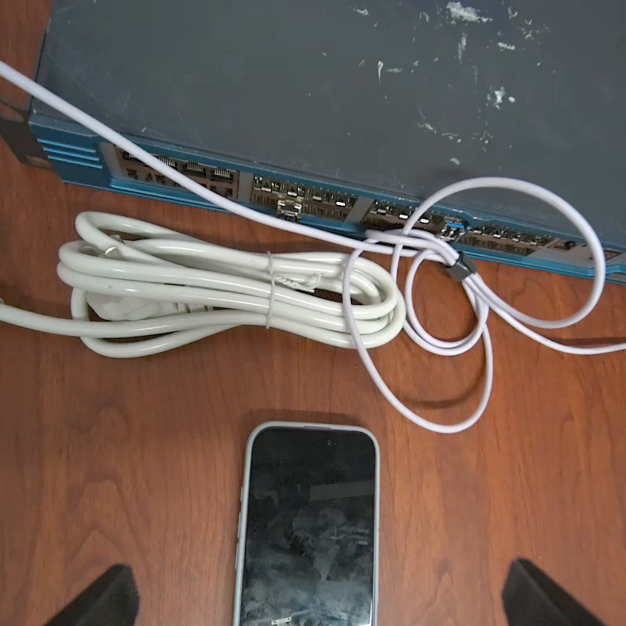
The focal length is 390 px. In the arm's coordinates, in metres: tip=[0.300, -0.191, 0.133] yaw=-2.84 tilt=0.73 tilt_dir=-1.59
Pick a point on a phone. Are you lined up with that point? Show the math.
Phone: at (307, 525)
Going straight down, the gripper lands at: (267, 508)
Offset right in the image ~ 0.021 m
Offset up in the image ~ -0.010 m
Image right, in the arm's axes = (cos(yaw), sin(yaw)) = (cos(-2.84), sin(-2.84)) = (-0.955, -0.297)
Image up, in the arm's axes = (-sin(yaw), cos(yaw)) = (0.297, -0.955)
Move = offset right * image right + offset up * image up = 0.021 * (-0.955, -0.297) + (-0.010) * (0.297, -0.955) = (-0.023, 0.003) m
New position = tip + move = (0.300, -0.191) + (-0.023, 0.003) = (0.277, -0.188) m
Length of the move = sqrt((-0.023)**2 + 0.003**2) = 0.023 m
Lined up (within 0.02 m)? 0.023 >= 0.02, so no
